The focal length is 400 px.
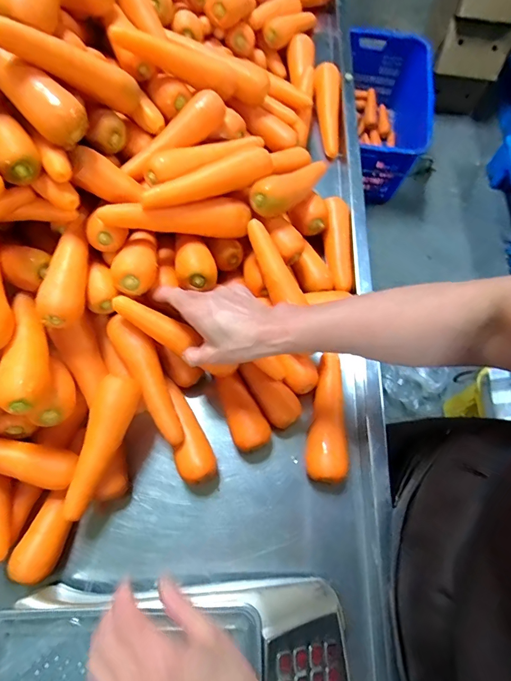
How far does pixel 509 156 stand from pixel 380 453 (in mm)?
1717

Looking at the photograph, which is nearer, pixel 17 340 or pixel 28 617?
pixel 28 617

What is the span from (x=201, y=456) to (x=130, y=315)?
18.6 centimetres

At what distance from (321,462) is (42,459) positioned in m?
0.320

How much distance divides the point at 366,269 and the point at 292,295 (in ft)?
0.500

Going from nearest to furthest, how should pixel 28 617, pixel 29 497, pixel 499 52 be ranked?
1. pixel 28 617
2. pixel 29 497
3. pixel 499 52

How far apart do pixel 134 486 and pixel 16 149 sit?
39.8 cm

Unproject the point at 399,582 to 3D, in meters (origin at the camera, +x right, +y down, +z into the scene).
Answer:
(0.137, 0.230, 0.383)

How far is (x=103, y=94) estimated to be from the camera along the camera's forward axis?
45.8 centimetres

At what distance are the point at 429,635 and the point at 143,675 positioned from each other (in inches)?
8.99

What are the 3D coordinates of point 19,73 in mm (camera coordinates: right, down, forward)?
(-237, -268, 406)

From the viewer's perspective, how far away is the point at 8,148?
399 millimetres

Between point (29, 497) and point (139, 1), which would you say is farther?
point (139, 1)

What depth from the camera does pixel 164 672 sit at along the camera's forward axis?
10.26 inches

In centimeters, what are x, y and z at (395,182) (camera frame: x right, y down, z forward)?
(52.0, -58.7, 149.9)

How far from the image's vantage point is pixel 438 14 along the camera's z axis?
1527 millimetres

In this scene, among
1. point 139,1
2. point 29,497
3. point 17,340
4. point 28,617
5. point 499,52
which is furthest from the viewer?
point 499,52

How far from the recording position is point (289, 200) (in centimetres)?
51.3

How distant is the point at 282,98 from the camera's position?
2.094 feet

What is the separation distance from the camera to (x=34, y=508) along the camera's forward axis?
0.467 m

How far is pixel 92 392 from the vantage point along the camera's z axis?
475 mm

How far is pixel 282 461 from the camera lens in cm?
52.1

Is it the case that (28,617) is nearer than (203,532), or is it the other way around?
(28,617)
